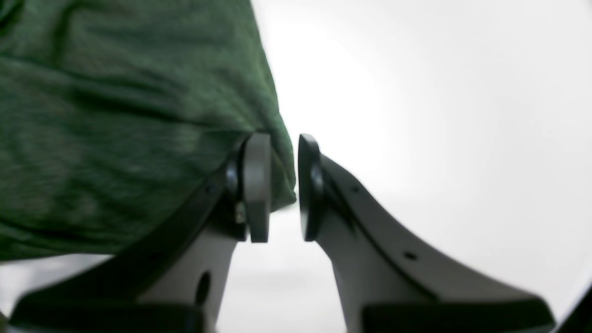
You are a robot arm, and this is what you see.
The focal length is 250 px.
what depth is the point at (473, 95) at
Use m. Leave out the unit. 0.206
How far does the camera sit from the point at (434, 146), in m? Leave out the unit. 0.211
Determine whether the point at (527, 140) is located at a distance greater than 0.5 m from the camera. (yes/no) no
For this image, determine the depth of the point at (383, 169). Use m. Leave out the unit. 0.204
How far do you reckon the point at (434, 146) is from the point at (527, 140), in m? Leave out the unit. 0.110
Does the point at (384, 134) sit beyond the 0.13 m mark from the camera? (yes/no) yes
